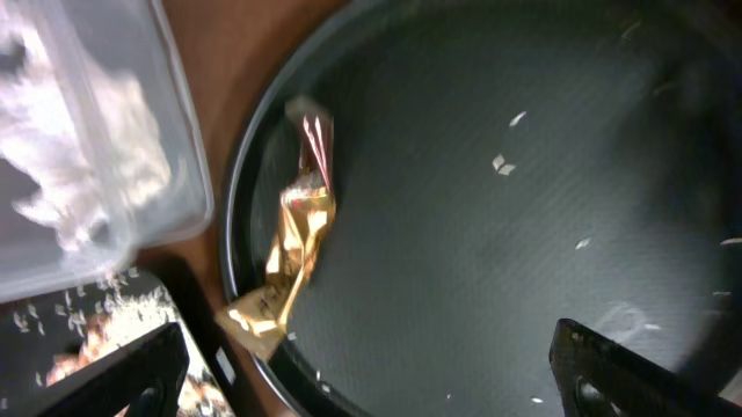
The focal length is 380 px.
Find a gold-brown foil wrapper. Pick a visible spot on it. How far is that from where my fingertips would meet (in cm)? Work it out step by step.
Where the fingertips would meet: at (367, 342), depth ≈ 9.5 cm
Gold-brown foil wrapper: at (253, 319), depth ≈ 25.1 cm
Ahead = object depth - fingertip depth = 25.1 - 9.5 = 15.6 cm
Right of the fingertips ≈ -7.8 cm
Down from the fingertips ≈ 4.0 cm
Total distance = √(ahead² + right² + down²) = √(15.6² + (-7.8)² + 4.0²) = 17.9 cm
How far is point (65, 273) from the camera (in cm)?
18.3
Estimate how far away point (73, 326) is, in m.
0.29
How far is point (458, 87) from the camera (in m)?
0.24
